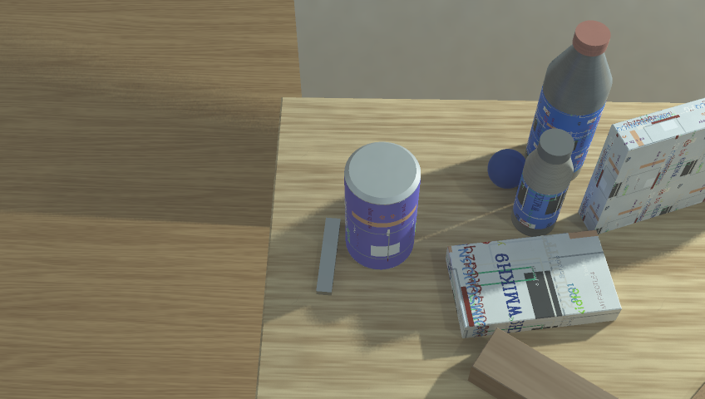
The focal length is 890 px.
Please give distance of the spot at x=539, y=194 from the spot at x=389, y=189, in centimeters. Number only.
14.9

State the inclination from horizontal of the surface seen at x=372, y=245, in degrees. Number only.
90

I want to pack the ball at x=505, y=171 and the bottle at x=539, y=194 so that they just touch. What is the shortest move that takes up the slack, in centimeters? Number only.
0.9

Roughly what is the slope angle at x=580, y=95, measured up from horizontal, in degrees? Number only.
66

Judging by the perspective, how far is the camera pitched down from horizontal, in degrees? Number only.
57

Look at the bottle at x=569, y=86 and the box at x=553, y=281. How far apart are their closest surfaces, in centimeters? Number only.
7.0

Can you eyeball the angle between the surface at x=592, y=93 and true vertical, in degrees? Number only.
24

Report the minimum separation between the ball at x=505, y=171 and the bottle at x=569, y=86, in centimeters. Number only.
0.7

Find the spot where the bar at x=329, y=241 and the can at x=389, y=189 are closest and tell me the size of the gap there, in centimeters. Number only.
0.7

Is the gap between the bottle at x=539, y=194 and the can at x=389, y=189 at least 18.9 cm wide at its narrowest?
No

